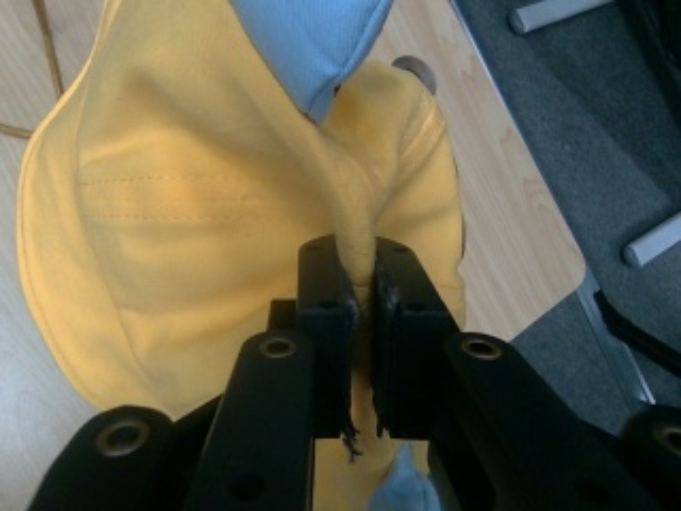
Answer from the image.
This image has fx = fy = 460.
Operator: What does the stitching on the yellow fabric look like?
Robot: It runs across the fabric in two roughly parallel lines of small stitches.
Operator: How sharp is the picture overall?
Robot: It is somewhat soft and grainy, though the main shapes are still easy to make out.
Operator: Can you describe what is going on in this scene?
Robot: A black two-fingered gripper is pinching a fold of a yellow cloth item with blue parts, which looks like a hat. Below it is a light wood-look tabletop, with dark carpet and metal furniture legs visible off to the right.
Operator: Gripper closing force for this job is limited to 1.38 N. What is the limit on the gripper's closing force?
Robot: 1.38 N
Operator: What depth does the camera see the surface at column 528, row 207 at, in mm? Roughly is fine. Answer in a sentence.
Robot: I'd say 467 mm.
